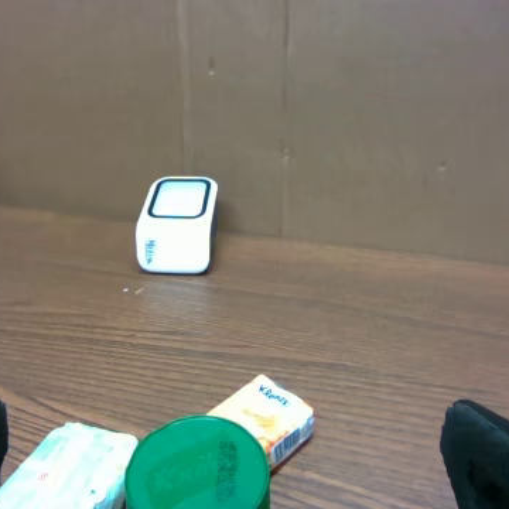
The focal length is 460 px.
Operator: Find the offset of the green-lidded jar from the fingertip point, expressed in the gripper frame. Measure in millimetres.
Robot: 12 mm left, 103 mm down and 75 mm forward, gripper frame.
